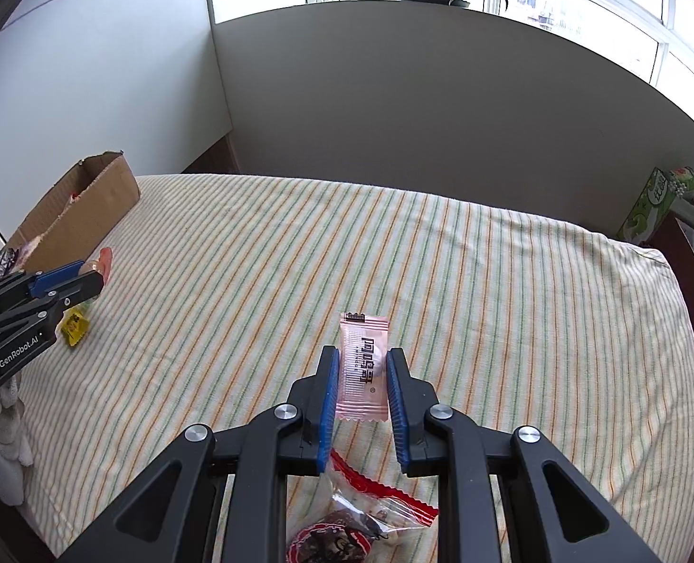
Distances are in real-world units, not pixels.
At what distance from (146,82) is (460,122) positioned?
0.652m

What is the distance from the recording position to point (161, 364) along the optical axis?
6.11 inches

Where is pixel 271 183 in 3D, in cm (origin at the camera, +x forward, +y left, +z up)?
(25.5, 7.0, 9.1)

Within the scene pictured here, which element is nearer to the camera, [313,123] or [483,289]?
[483,289]

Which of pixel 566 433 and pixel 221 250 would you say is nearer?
pixel 566 433

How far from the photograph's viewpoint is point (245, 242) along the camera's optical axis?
214mm

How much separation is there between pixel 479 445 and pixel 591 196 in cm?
76.1

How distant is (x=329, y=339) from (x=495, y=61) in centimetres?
58.2

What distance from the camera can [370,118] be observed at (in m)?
0.571

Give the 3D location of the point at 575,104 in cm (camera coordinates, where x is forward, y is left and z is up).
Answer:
(37.1, -46.1, 36.4)

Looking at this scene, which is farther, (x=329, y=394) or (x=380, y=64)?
(x=380, y=64)

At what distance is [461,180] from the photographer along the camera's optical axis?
623mm

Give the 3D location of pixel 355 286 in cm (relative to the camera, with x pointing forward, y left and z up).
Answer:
(18.3, -0.5, -0.3)

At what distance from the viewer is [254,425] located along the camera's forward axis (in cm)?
7.1

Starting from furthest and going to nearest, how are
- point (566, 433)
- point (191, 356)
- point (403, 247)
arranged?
1. point (403, 247)
2. point (191, 356)
3. point (566, 433)

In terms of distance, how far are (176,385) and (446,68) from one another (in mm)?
630

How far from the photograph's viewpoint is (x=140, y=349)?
0.161 m

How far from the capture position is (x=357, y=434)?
13.0 cm

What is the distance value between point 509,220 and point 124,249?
0.352m

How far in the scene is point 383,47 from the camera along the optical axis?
17.18 inches

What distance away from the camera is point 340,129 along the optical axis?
2.009 feet

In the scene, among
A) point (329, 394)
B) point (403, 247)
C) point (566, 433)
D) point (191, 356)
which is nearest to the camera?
point (329, 394)

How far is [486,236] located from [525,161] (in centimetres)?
49.4
